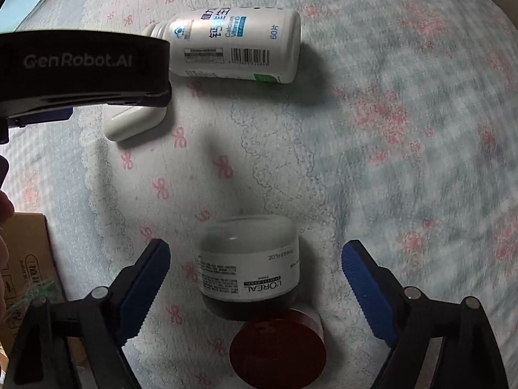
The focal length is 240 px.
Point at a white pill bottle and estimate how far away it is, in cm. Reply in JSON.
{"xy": [252, 44], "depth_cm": 11.5}
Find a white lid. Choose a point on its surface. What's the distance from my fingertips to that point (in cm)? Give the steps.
Where the fingertips would meet: at (255, 245), depth ≈ 12.9 cm
White lid: at (257, 233), depth ≈ 10.3 cm
Ahead = object depth - fingertip depth = 10.3 - 12.9 = -2.6 cm
Right of the fingertips ≈ 0.0 cm
Down from the fingertips ≈ -1.3 cm
Total distance = sqrt(ahead^2 + right^2 + down^2) = sqrt((-2.6)^2 + 0.0^2 + (-1.3)^2) = 2.9 cm
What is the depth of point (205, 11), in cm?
12.0
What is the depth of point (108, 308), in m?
0.062
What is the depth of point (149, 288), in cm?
8.3
